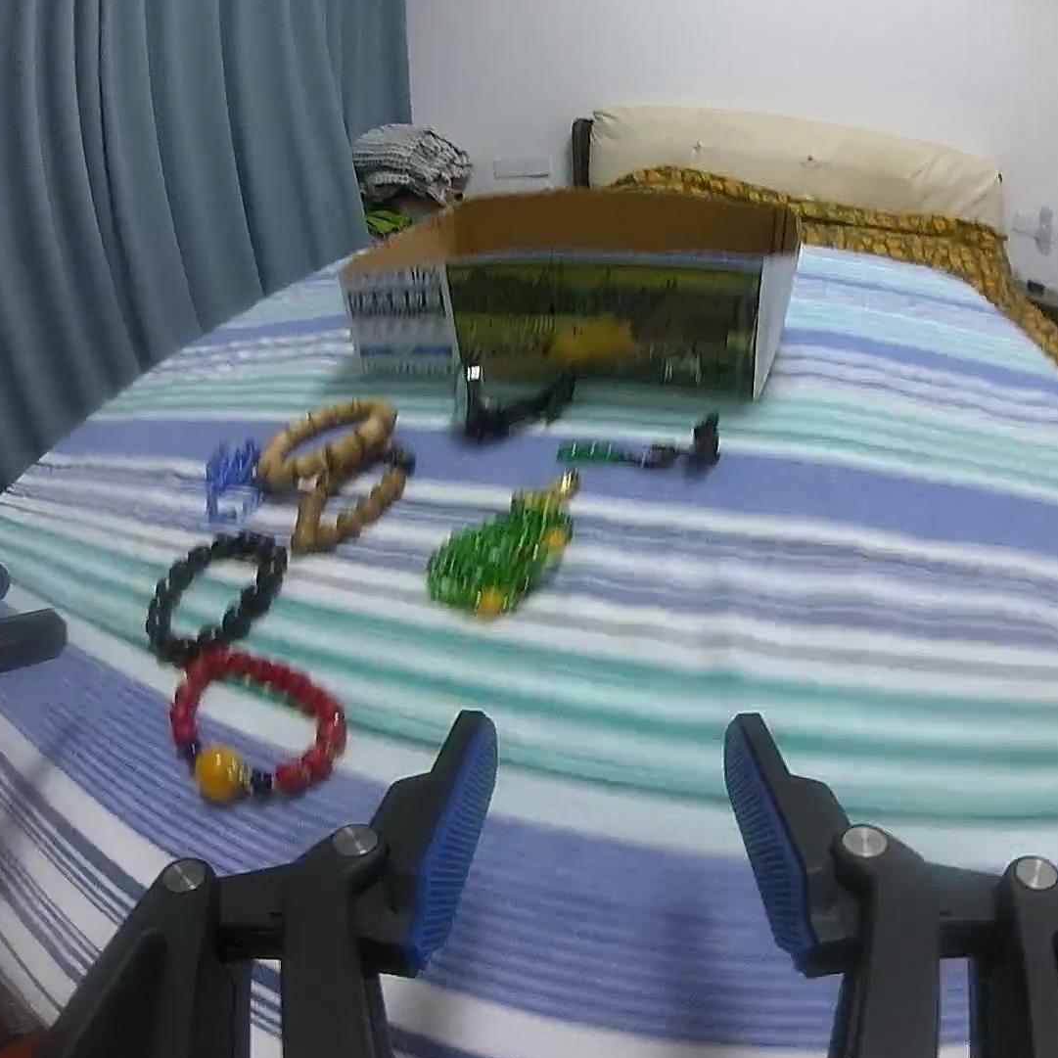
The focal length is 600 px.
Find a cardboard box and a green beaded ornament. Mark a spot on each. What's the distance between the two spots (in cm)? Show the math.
Cardboard box: pixel (637, 288), depth ≈ 30.1 cm
Green beaded ornament: pixel (496, 562), depth ≈ 22.3 cm
Difference in the image plane ≈ 15.9 cm
Depth difference = 30.1 − 22.3 = 7.8 cm
Total distance = √(difference in the image plane² + depth difference²) = √(15.9² + 7.8²) = 17.7 cm
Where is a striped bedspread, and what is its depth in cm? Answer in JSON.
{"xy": [969, 620], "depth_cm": 20.0}
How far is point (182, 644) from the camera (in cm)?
19.3
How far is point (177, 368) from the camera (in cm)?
45.8
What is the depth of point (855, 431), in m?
0.30
